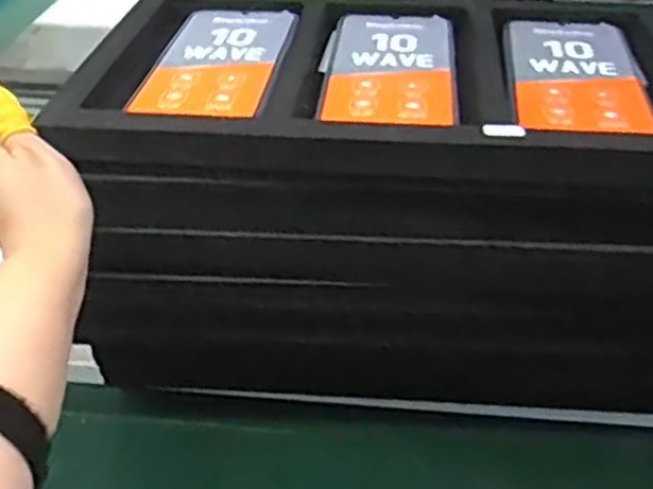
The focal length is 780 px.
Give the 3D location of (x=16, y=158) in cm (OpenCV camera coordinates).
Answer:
(-15.9, -4.4, 39.9)

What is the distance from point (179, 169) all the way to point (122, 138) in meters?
0.033

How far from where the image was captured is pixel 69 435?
54.0cm

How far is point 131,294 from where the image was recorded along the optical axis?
46.1 centimetres

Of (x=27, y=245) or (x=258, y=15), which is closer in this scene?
(x=27, y=245)

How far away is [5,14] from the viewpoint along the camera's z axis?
1.348 meters

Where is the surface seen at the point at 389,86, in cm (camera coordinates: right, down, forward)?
(3.7, -9.4, 46.3)

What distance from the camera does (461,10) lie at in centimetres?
54.8

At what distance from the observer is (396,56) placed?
0.496 metres

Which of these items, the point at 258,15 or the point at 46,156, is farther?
the point at 258,15

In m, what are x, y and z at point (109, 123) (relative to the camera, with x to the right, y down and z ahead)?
(-0.113, -0.063, 0.404)

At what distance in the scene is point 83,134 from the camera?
16.05 inches

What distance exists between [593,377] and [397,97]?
21.9cm

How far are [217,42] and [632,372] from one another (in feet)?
1.121

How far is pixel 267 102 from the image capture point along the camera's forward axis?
43.7 cm

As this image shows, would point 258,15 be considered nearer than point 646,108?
No

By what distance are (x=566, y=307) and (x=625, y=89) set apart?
13.4cm

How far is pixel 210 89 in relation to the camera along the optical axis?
45.8 cm

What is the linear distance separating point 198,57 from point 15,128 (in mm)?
133

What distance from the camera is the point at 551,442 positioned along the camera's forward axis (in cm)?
53.0

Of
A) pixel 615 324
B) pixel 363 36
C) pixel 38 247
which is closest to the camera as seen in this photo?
pixel 38 247

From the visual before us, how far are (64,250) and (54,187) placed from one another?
0.112ft

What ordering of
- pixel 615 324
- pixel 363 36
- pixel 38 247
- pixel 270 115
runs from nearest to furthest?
pixel 38 247, pixel 270 115, pixel 615 324, pixel 363 36
